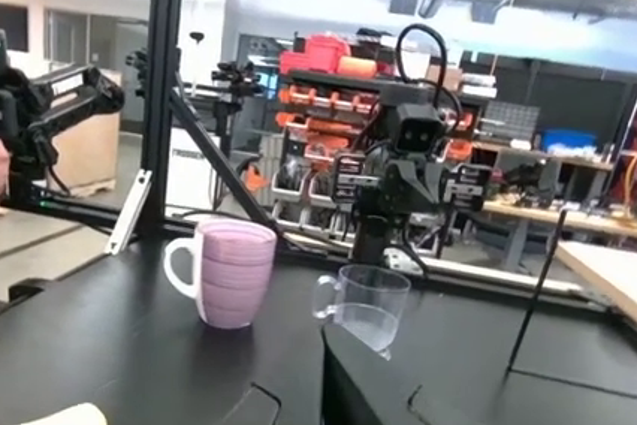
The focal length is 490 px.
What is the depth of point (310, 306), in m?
0.61
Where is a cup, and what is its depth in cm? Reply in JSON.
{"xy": [231, 246], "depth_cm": 49.5}
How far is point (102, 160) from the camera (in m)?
3.90
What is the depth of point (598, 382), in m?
0.53
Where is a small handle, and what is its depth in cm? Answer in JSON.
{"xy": [184, 243], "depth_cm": 52.3}
